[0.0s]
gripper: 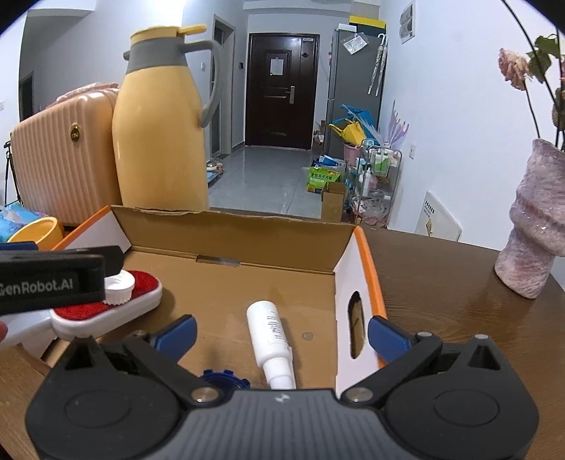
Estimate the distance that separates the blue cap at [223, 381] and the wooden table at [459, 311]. approx. 0.28 metres
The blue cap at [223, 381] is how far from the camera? approx. 0.17 metres
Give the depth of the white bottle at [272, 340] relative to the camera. approx. 0.20 metres
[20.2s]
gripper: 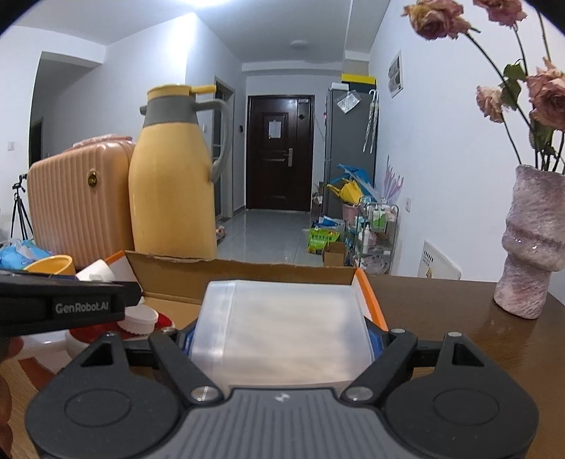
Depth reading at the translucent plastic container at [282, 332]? approx. 0.11 metres
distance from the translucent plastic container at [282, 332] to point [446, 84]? approx. 1.39 metres
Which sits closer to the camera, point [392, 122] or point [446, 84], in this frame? point [446, 84]
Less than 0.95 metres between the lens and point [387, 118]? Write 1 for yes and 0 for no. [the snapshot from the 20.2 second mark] 0
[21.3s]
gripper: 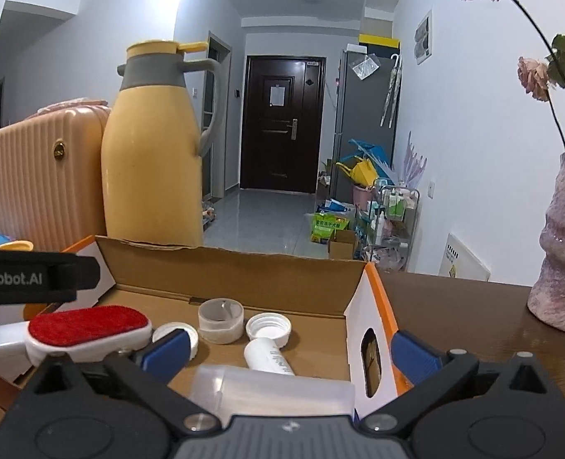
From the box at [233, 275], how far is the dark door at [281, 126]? approx. 4.36 metres
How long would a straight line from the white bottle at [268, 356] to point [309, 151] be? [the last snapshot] approx. 4.41 metres
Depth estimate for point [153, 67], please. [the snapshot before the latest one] approx. 2.07 metres
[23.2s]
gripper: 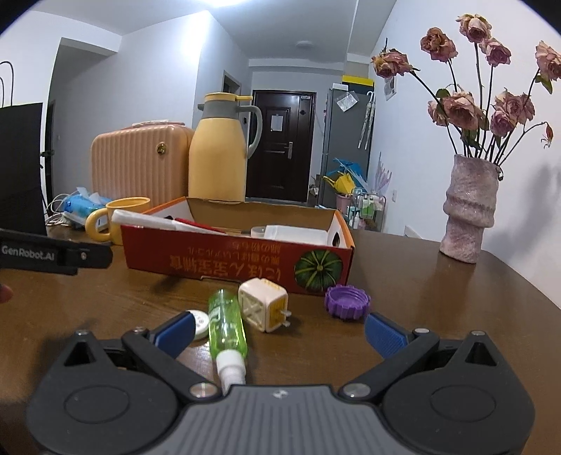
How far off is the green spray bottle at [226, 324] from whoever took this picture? approx. 0.22 metres
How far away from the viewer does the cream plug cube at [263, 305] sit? approx. 0.24 metres
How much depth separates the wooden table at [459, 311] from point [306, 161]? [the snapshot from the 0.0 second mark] approx. 3.44 metres
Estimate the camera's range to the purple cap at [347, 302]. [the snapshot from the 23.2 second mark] approx. 0.29 metres
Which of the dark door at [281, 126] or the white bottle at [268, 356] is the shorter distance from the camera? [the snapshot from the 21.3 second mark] the white bottle
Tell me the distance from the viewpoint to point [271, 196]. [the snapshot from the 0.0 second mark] approx. 2.58 metres
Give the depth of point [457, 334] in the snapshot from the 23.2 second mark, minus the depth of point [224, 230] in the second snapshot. -3.04 metres
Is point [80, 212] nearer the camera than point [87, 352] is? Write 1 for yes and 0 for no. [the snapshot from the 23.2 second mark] 0
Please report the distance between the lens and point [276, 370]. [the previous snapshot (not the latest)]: approx. 0.20 metres
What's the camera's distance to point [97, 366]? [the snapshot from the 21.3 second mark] approx. 0.07 metres
